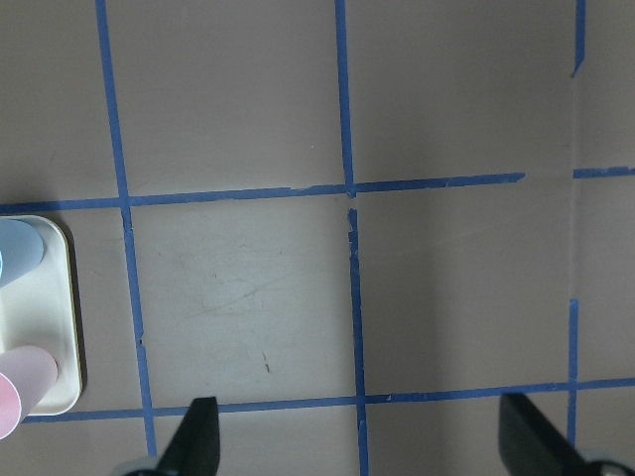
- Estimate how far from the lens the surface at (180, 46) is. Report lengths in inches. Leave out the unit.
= 18.4
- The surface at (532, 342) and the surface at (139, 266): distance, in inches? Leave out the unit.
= 17.4
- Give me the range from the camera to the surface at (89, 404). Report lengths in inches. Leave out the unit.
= 20.6
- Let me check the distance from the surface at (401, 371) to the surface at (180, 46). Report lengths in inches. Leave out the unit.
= 16.5
